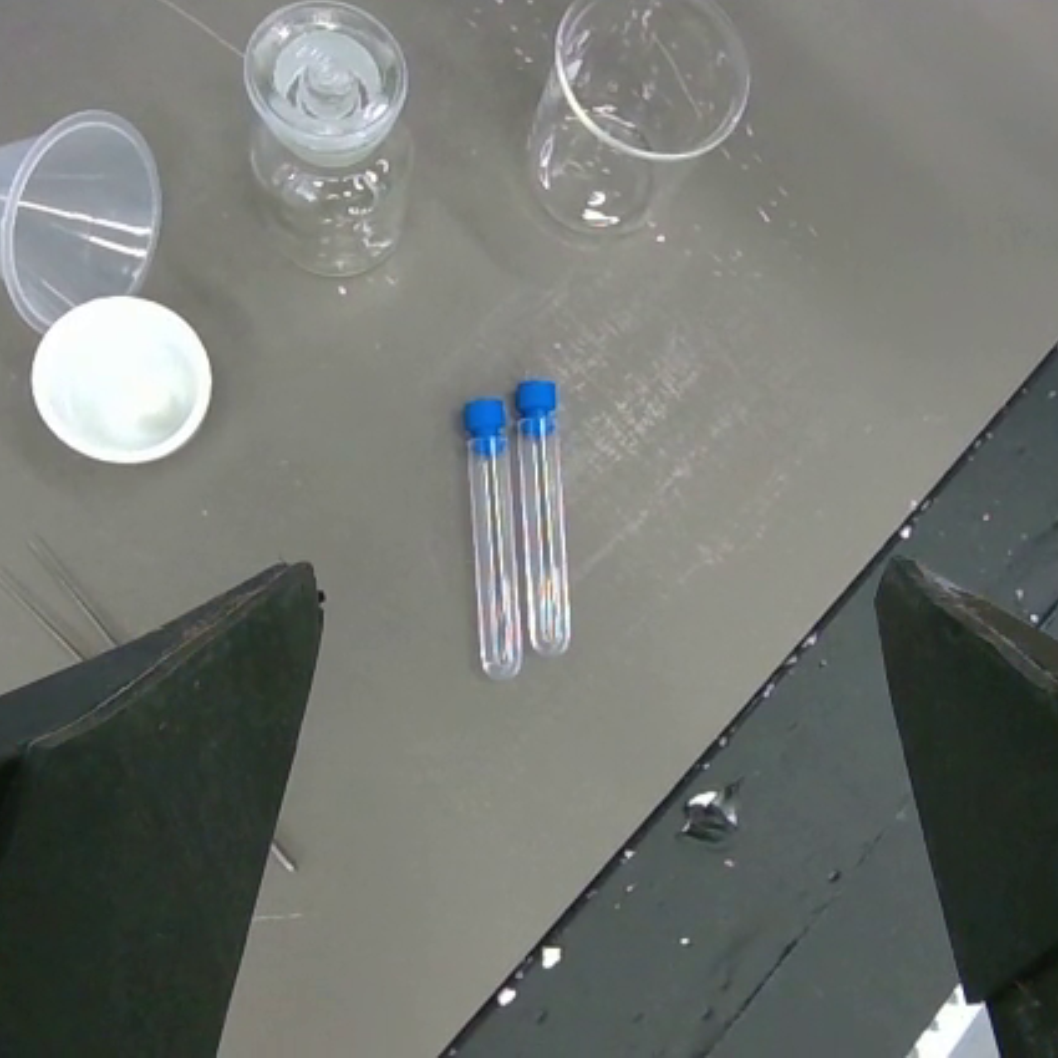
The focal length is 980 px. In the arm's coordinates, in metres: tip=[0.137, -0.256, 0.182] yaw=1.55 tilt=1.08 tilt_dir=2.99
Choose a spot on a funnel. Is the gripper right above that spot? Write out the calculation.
Funnel: pixel (58, 210)
Where the gripper would land: (474, 623)
Error right in the picture ≈ -0.124 m
Error up in the picture ≈ 0.112 m
Picture right, in the arm's axes = (cos(yaw), sin(yaw)) = (cos(1.55), sin(1.55)) = (0.021, 1.000)
Picture up, in the arm's axes = (-sin(yaw), cos(yaw)) = (-1.000, 0.021)
Move = error right · picture right + error up · picture up = -0.124 · (0.021, 1.000) + 0.112 · (-1.000, 0.021) = (-0.115, -0.122) m
Goal = tip + move = (0.137, -0.256) + (-0.115, -0.122) = (0.022, -0.378) m
Length of the move = √((-0.115)² + (-0.122)²) = 0.168 m
Lined up (within 0.02 m)? 0.168 ≥ 0.02, so no
